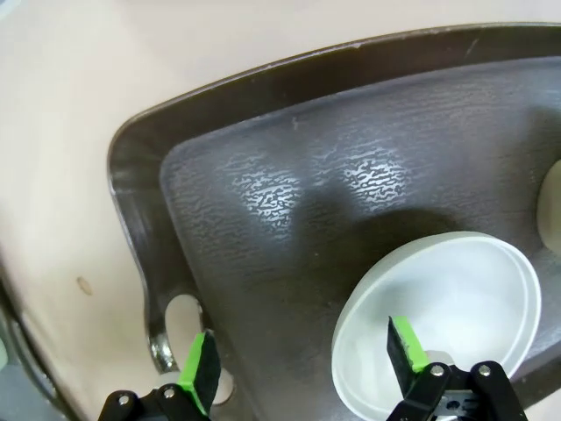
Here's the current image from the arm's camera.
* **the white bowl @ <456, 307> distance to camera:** 6in.
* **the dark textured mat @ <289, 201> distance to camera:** 7in.
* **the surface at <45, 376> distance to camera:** 8in.
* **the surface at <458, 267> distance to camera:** 6in.
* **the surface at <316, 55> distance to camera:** 6in.
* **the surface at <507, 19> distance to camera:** 6in.
